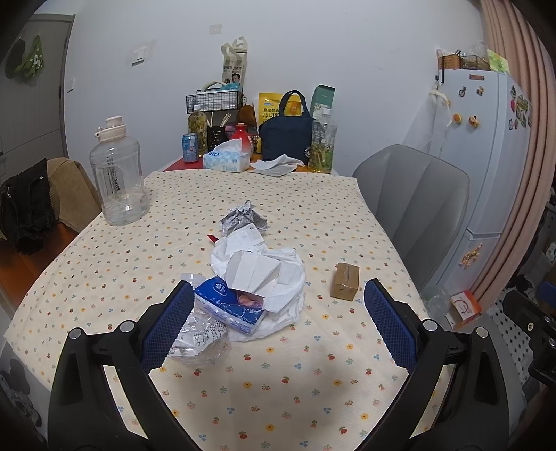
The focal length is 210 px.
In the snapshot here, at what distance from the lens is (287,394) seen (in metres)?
0.154

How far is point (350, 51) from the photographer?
2.640 feet

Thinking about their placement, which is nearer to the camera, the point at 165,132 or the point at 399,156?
the point at 399,156

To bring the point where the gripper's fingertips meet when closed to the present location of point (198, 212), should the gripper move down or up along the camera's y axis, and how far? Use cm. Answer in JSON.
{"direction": "up", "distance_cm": 5.6}

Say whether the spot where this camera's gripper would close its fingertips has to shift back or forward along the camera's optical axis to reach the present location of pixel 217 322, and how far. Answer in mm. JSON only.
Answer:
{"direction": "forward", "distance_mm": 71}

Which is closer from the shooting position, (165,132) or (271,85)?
(271,85)

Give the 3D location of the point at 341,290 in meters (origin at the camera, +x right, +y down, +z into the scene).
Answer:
(0.081, 0.088, 0.257)

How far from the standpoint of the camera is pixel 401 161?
0.683 meters

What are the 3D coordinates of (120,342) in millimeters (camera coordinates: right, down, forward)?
(-55, 43, 51)

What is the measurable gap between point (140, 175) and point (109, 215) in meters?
0.113

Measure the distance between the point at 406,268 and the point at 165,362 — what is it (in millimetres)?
706

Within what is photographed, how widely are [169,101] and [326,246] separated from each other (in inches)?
44.30

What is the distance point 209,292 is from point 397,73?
1341mm

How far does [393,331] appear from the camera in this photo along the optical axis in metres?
0.073

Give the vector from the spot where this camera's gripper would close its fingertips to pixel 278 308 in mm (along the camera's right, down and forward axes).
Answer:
(1, 50, 66)

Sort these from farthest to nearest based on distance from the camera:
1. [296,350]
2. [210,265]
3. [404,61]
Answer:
[404,61] > [210,265] > [296,350]

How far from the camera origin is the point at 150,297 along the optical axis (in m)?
0.237

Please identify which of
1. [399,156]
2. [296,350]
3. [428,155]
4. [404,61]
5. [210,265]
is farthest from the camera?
[404,61]

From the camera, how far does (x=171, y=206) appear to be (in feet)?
1.489

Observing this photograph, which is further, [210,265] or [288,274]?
[210,265]

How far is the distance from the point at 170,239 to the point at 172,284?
0.372ft

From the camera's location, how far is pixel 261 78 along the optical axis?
2.965ft

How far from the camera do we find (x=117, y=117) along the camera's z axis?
1.002 ft

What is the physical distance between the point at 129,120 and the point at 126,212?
1.010 metres

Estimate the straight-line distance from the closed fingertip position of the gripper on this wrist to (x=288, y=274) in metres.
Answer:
0.107

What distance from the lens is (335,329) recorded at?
0.223 metres

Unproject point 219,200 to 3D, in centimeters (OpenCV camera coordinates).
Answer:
(-13.7, -5.2, 49.1)
